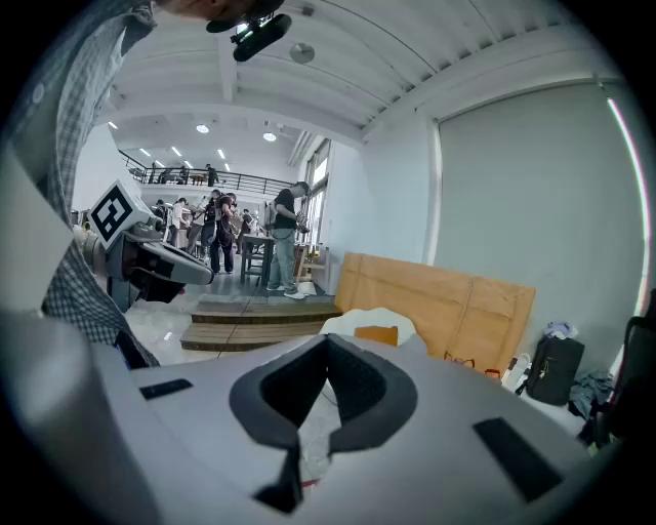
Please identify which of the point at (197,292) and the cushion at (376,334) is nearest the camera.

cushion at (376,334)

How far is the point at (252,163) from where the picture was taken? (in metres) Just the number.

5.50

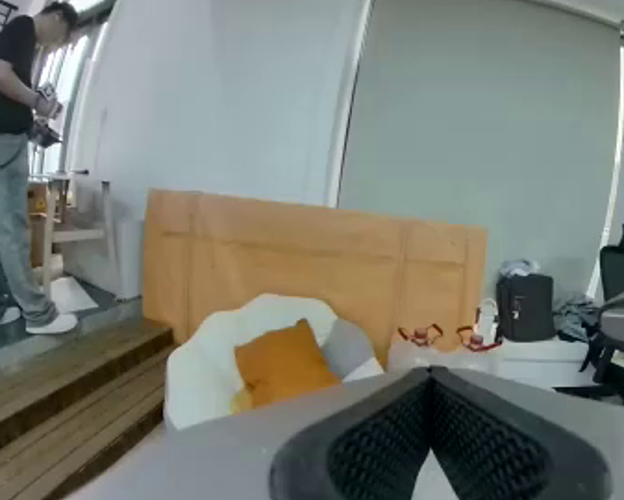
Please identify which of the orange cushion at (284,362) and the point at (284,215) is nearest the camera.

orange cushion at (284,362)

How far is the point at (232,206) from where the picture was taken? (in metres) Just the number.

1.59

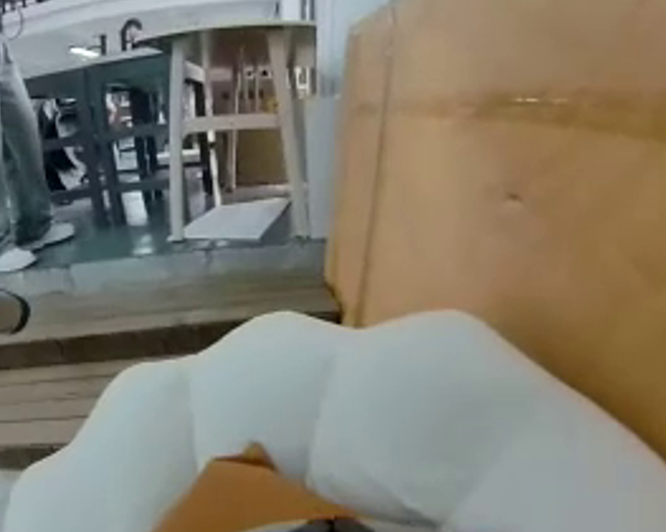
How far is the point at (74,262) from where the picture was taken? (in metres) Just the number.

1.30

